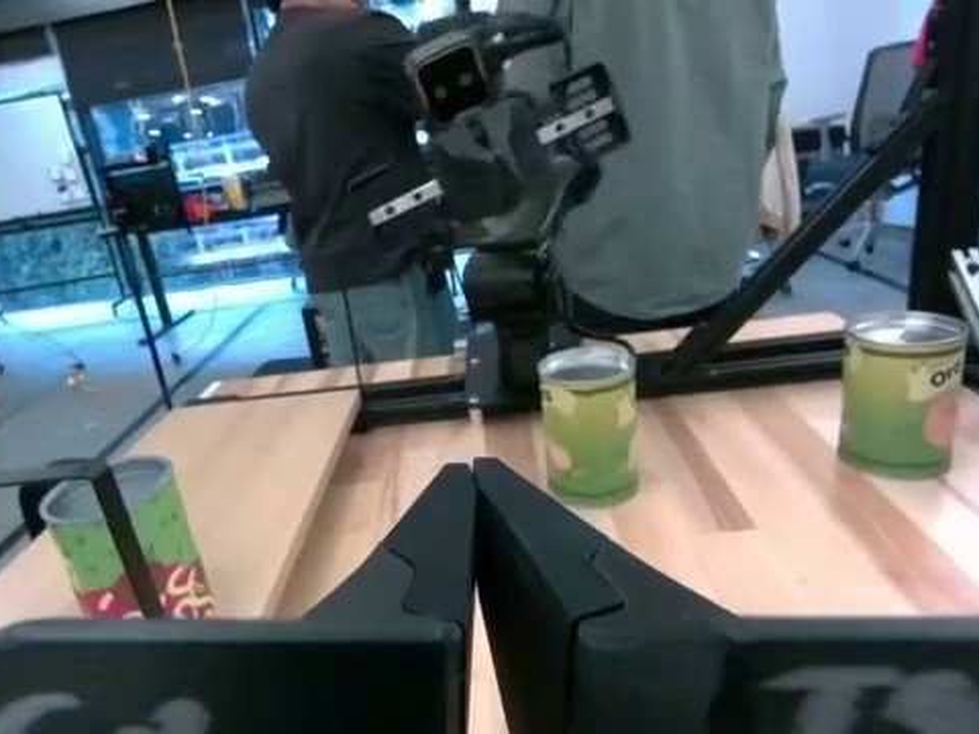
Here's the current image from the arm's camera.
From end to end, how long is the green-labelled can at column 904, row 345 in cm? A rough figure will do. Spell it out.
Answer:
twelve centimetres
